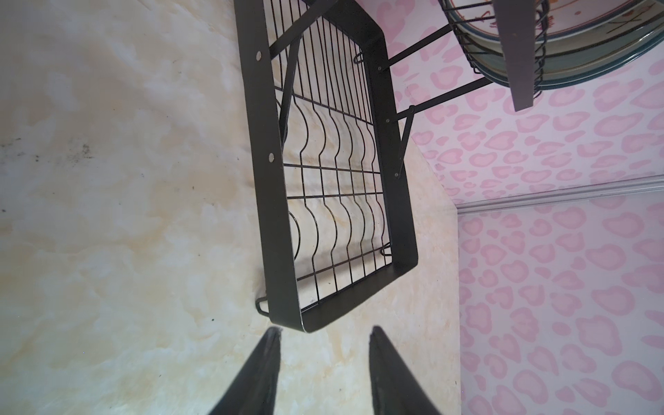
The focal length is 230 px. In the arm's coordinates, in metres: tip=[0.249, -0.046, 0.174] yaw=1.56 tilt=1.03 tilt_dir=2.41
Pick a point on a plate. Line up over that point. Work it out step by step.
Plate: pixel (575, 16)
Spot straight below the gripper: (185, 300)
Error right in the image ≈ 0.167 m
Error up in the image ≈ 0.207 m
Image right, in the arm's axes = (cos(yaw), sin(yaw)) = (cos(1.56), sin(1.56)) = (0.011, 1.000)
Image up, in the arm's axes = (-sin(yaw), cos(yaw)) = (-1.000, 0.011)
Move = error right × image right + error up × image up = 0.167 × (0.011, 1.000) + 0.207 × (-1.000, 0.011) = (-0.205, 0.169) m
Target = tip + move = (0.249, -0.046) + (-0.205, 0.169) = (0.044, 0.123) m
Length of the move = √((-0.205)² + 0.169²) = 0.266 m
Already lined up (within 0.02 m)? 0.266 ≥ 0.02, so no
